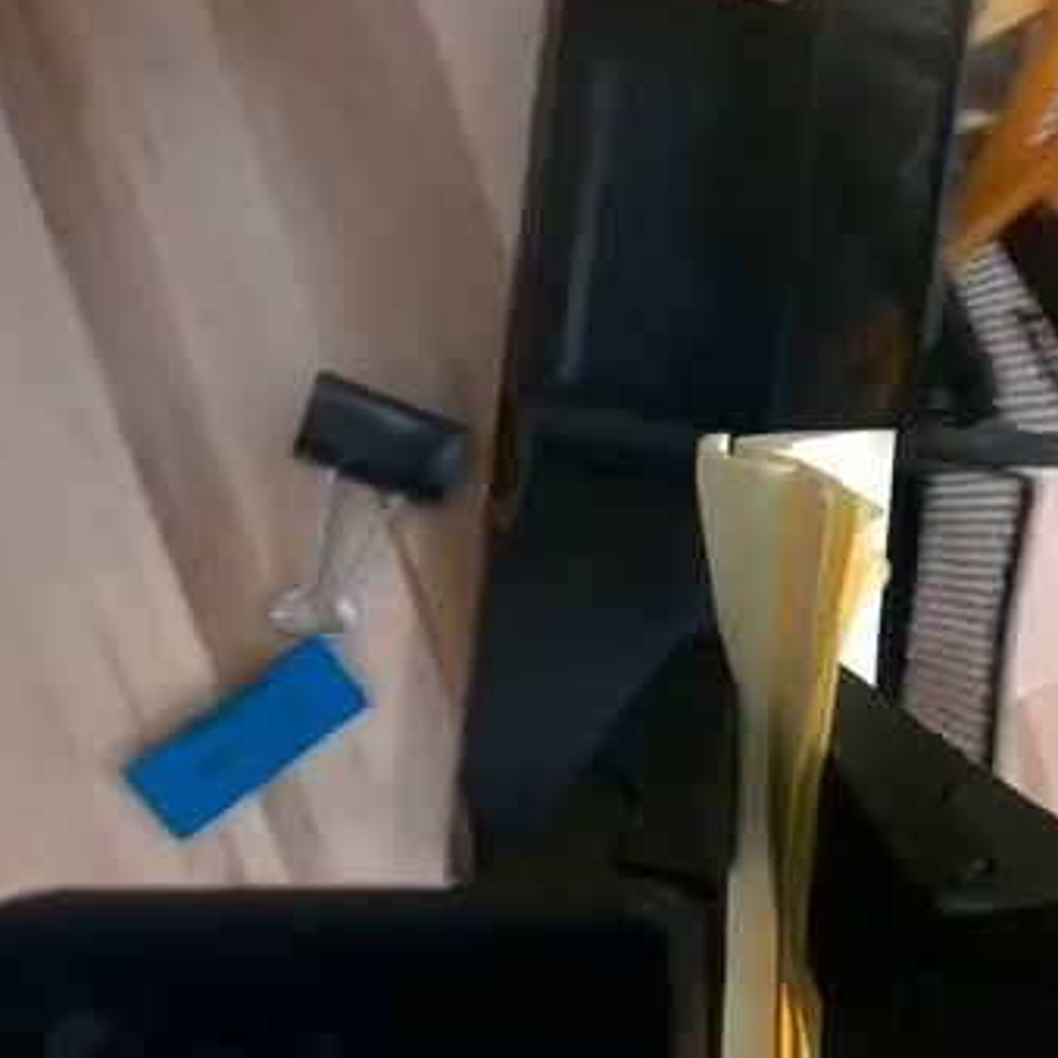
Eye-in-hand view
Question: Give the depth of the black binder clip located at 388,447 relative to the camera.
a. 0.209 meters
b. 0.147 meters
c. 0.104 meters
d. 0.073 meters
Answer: a. 0.209 meters

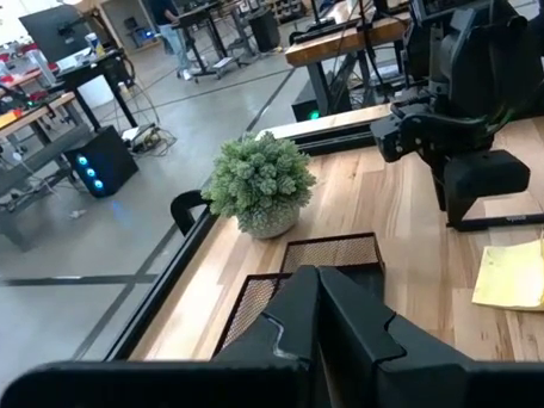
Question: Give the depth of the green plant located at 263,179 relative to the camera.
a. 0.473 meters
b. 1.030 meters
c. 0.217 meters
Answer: a. 0.473 meters

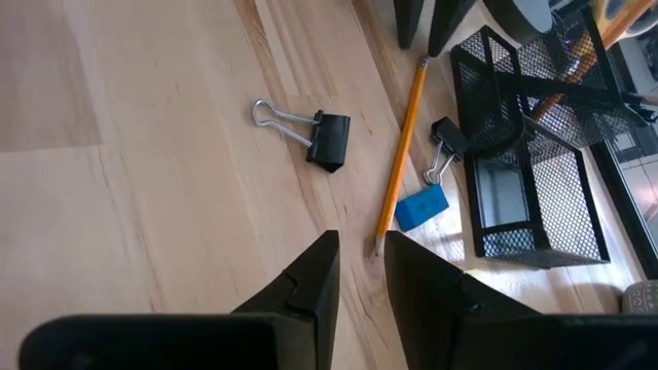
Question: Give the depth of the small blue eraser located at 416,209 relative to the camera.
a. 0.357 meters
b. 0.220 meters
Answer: b. 0.220 meters

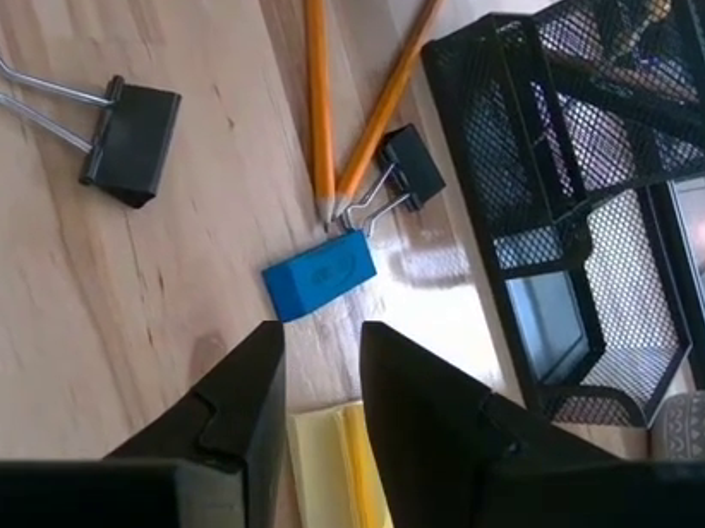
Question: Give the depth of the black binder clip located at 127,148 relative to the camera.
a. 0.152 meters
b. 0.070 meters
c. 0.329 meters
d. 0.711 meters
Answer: a. 0.152 meters

